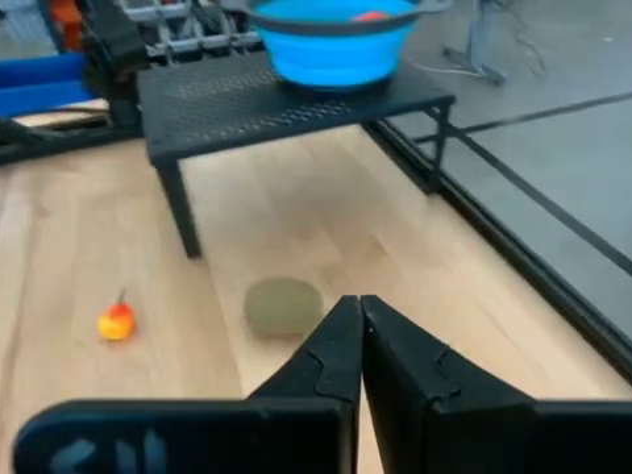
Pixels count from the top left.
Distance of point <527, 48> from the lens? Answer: around 3.403m
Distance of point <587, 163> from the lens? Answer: around 2.147m
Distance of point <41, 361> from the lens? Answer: around 0.380m
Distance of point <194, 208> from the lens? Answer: around 0.540m
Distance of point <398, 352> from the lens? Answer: around 0.072m
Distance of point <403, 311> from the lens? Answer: around 0.411m
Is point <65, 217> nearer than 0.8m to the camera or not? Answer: yes
